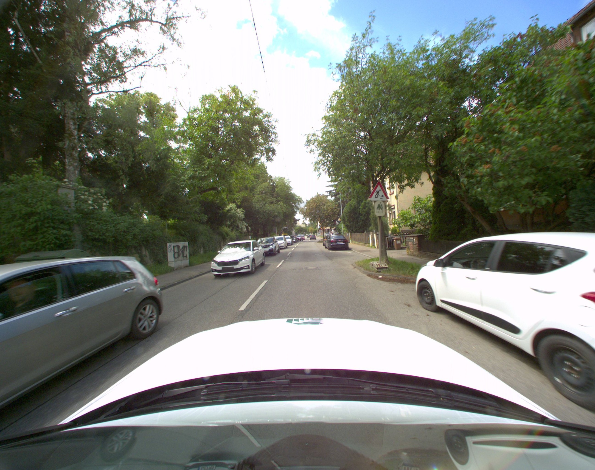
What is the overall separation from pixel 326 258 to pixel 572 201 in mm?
10255

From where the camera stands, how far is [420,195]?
68.9ft

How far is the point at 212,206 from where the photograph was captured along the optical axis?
2406 centimetres

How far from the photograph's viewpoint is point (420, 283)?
4.57m

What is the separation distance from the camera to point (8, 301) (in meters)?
2.76

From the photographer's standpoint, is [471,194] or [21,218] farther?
[21,218]

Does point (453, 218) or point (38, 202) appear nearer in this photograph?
point (38, 202)

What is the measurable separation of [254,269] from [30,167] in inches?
484

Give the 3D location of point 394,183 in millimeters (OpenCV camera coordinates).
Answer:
(4607, -2445, 11075)

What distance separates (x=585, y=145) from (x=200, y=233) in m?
19.0

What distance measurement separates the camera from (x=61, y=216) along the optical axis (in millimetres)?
7620

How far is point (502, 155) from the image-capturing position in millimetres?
4049

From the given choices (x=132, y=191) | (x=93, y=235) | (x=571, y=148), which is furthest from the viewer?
(x=132, y=191)

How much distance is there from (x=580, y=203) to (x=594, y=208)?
238 millimetres

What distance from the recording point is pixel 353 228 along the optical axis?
28.9 m

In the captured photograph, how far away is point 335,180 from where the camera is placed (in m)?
10.1

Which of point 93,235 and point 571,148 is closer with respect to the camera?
point 571,148

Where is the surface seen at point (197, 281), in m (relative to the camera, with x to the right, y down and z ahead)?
(-4.16, 1.88, 8.88)

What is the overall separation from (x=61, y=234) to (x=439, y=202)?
1533 centimetres

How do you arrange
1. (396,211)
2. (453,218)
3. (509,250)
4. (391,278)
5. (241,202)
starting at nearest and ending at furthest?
(509,250) → (391,278) → (453,218) → (396,211) → (241,202)

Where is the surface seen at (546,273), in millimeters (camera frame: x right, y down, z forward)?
(2524, 409, 2296)

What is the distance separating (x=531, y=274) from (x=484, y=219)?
6975mm

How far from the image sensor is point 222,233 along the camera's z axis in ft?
83.2
